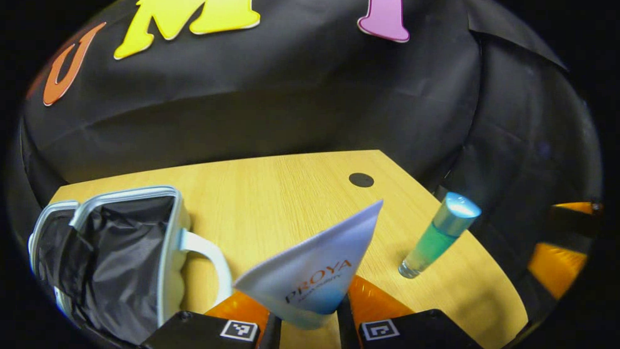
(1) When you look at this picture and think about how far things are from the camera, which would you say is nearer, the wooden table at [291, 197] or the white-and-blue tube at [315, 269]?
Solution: The white-and-blue tube is the nearer one.
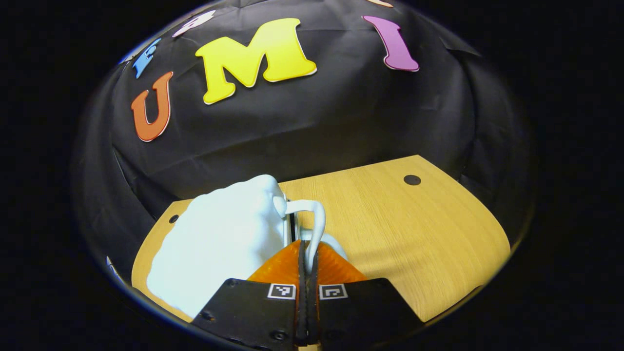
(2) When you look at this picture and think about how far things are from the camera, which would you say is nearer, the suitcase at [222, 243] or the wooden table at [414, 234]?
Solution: The suitcase is the nearer one.
